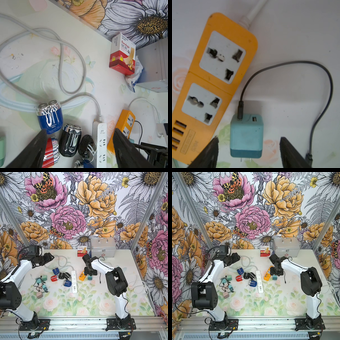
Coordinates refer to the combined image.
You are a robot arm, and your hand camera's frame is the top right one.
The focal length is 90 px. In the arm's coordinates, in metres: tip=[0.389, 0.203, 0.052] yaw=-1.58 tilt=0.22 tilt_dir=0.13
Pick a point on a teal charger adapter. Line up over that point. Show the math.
Teal charger adapter: at (246, 136)
Spot straight below the gripper: (250, 131)
Error right in the image: about -0.004 m
Error up in the image: about -0.006 m
Image right, in the arm's axes = (cos(yaw), sin(yaw)) = (cos(-1.58), sin(-1.58)) = (-0.009, -1.000)
Image up, in the arm's axes = (-sin(yaw), cos(yaw)) = (1.000, -0.009)
Move = error right * image right + error up * image up = -0.004 * (-0.009, -1.000) + (-0.006) * (1.000, -0.009) = (-0.006, 0.004) m
New position = tip + move = (0.389, 0.203) + (-0.006, 0.004) = (0.383, 0.207) m
Distance to move = sqrt((-0.006)^2 + 0.004^2) = 0.007 m
Lined up to begin with (within 0.02 m)? 0.007 < 0.02, so yes
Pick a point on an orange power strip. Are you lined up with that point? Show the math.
Orange power strip: at (210, 81)
Spot straight below the gripper: (250, 131)
Error right in the image: about -0.041 m
Error up in the image: about 0.055 m
Image right, in the arm's axes = (cos(yaw), sin(yaw)) = (cos(-1.58), sin(-1.58)) = (-0.009, -1.000)
Image up, in the arm's axes = (-sin(yaw), cos(yaw)) = (1.000, -0.009)
Move = error right * image right + error up * image up = -0.041 * (-0.009, -1.000) + 0.055 * (1.000, -0.009) = (0.055, 0.041) m
New position = tip + move = (0.389, 0.203) + (0.055, 0.041) = (0.444, 0.244) m
Distance to move = sqrt(0.055^2 + 0.041^2) = 0.069 m
Lined up (within 0.02 m)? 0.069 >= 0.02, so no
